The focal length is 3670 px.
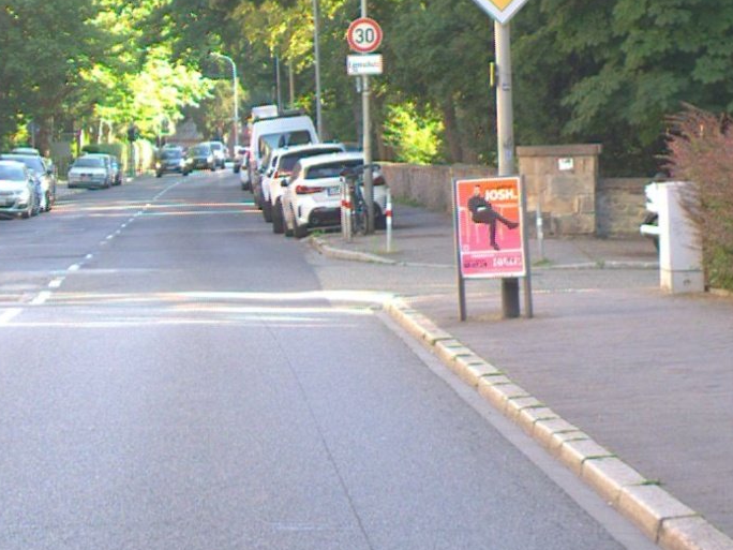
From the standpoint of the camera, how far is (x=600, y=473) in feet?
59.0

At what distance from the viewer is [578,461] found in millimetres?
18984

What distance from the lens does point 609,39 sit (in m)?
59.5

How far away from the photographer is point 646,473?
1721 cm

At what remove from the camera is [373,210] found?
58048 mm

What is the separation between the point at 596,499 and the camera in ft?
55.1

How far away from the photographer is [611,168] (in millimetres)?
56247

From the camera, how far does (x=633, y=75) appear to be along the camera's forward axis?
58.5 metres
